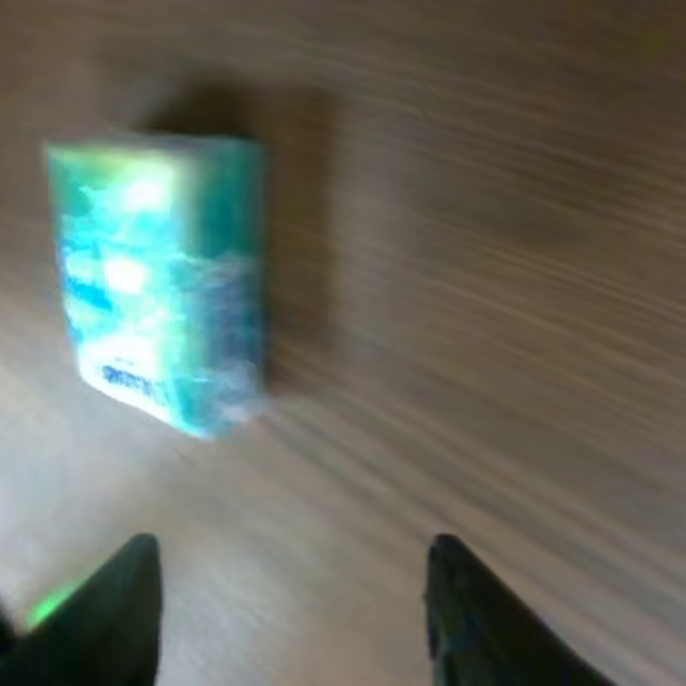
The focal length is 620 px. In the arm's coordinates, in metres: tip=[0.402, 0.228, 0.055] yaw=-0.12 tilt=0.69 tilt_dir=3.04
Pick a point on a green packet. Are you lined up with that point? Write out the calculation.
Green packet: at (153, 193)
Where the gripper would land, going straight down: (464, 405)
Offset right in the picture: about -0.069 m
Offset up in the picture: about 0.042 m
Picture right, in the arm's axes = (cos(yaw), sin(yaw)) = (cos(-0.12), sin(-0.12)) = (0.993, -0.120)
Picture up, in the arm's axes = (-sin(yaw), cos(yaw)) = (0.120, 0.993)
Move = offset right * picture right + offset up * picture up = -0.069 * (0.993, -0.120) + 0.042 * (0.120, 0.993) = (-0.063, 0.050) m
Goal = tip + move = (0.402, 0.228) + (-0.063, 0.050) = (0.339, 0.278) m
Distance to move = sqrt((-0.063)^2 + 0.050^2) = 0.080 m
Lined up (within 0.02 m)? 0.080 >= 0.02, so no
